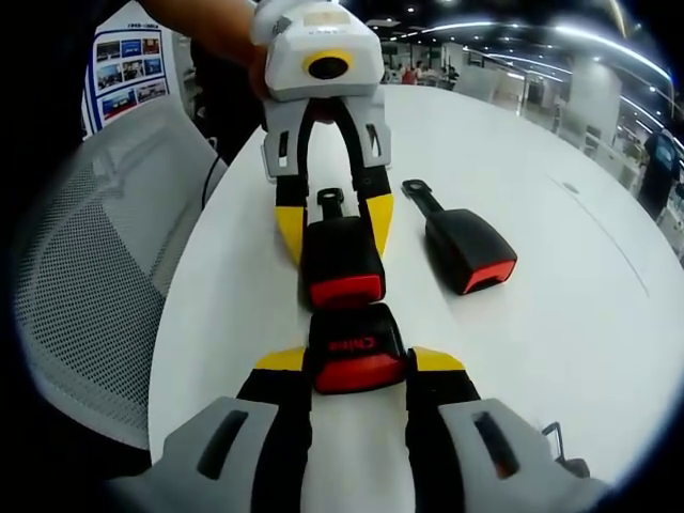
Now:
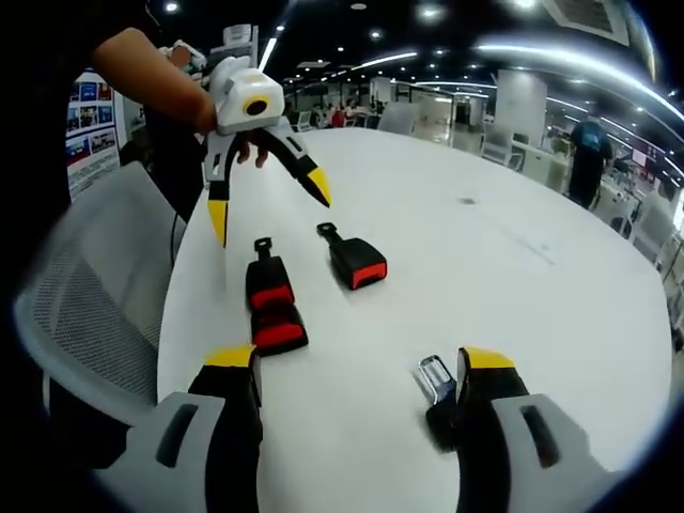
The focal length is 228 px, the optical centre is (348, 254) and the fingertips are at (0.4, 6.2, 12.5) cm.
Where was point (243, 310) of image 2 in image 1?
[292, 288]
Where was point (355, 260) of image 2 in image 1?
[474, 252]
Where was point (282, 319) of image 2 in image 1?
[372, 344]
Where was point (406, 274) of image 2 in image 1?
[528, 277]
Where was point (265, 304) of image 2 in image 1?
[336, 298]
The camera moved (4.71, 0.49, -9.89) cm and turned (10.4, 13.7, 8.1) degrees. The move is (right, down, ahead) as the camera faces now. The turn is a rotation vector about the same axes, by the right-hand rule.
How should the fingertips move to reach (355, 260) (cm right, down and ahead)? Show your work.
Same point in image 1: (474, 252)
Lens distortion: too large to triangulate
Estimated depth ≈ 25.6 cm
Right of the camera = (x - centre x) × depth / focal length = (355 - 348) × 25.6 / 228 = 0.8 cm
Down from the camera = (y - centre y) × depth / focal length = (260 - 254) × 25.6 / 228 = 0.7 cm
From the fingertips = (right, down, depth) - fingertips = (0.8, 0.7, 25.6) - (0.4, 6.2, 12.5) = (0.4, -5.5, 13.1) cm
Would closing now pinch that exact spot? no
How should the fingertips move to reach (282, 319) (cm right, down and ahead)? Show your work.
Same point in image 1: (372, 344)
Lens distortion: small
Without the rotation = (372, 344) rotated by (-10.4, -13.7, -8.1) degrees = (334, 395)
Disparity in y = 395 - 319 = 76 px
Pixels from centre = 395 - 254 = 141 px
Depth = (focal length × move down - pixels from centre × move ahead) / disparity = (228 × 0.49 - 141 × (-9.89)) / 76 = (111.72 - (-1394.49)) / 76 = 1506.21 / 76 = 19.8 cm
Right of the camera ≈ -6.0 cm
Down from the camera ≈ 5.9 cm
From the fingertips = (right, down, depth) - fingertips = (-6.0, 5.9, 19.8) - (0.4, 6.2, 12.5) = (-6.4, -0.3, 7.3) cm
Would closing now pinch that exact spot? no
